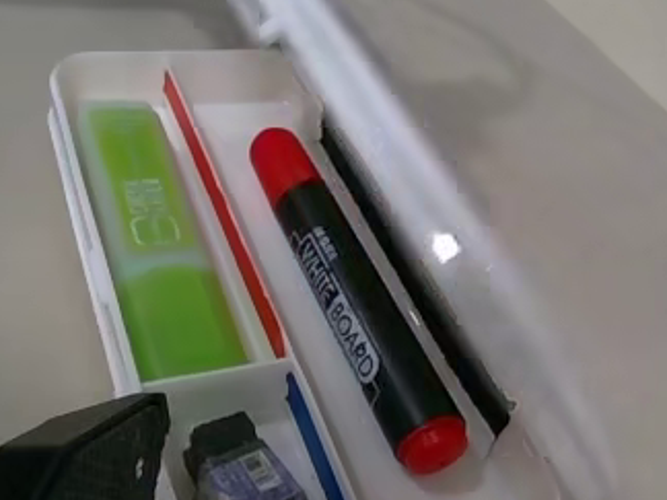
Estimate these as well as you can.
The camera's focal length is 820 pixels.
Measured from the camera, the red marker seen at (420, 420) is 190 mm away.
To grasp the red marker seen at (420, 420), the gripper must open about 17 mm.
